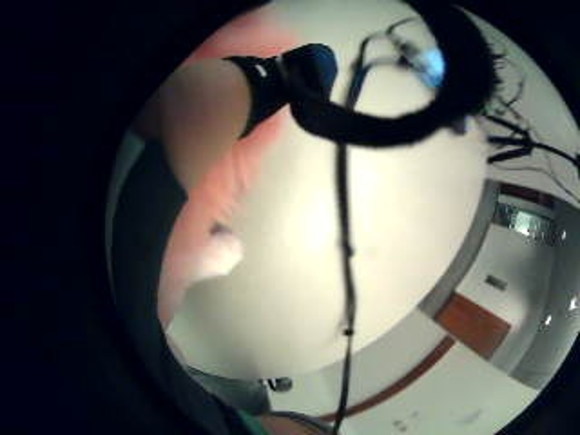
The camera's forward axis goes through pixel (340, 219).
Depth estimate for the spot at pixel 343,198, please.
A: 12.4 cm
B: 8.2 cm
C: 18.9 cm
-> A
What is the direct line distance between the spot at pixel 345,189 and the spot at pixel 345,162, in centimetres?
-> 2.3 cm
How far do you reckon the spot at pixel 406,169 is from the spot at pixel 417,191?
A: 5.1 cm
B: 8.1 cm
C: 3.2 cm
D: 2.0 cm
-> C
Who's farther from the camera here, the spot at pixel 386,227 or the spot at pixel 345,189?
A: the spot at pixel 345,189
B: the spot at pixel 386,227
-> B
How far into the scene is the spot at pixel 345,162, counting from the camera?
A: 5.5 cm
B: 2.6 cm
C: 11.6 cm
-> C
Distance of the spot at pixel 406,169 from camera < 20 cm?
A: Yes
B: No
-> A
How far back from the lens is the spot at pixel 386,203?
A: 104.9 cm
B: 54.4 cm
C: 28.2 cm
D: 14.6 cm
-> D
